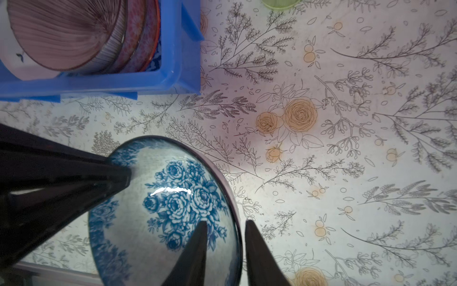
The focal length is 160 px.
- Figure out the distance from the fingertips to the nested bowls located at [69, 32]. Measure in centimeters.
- That's about 24.0 cm.
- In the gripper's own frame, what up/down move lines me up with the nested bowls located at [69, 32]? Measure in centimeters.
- Move 10.6 cm up.
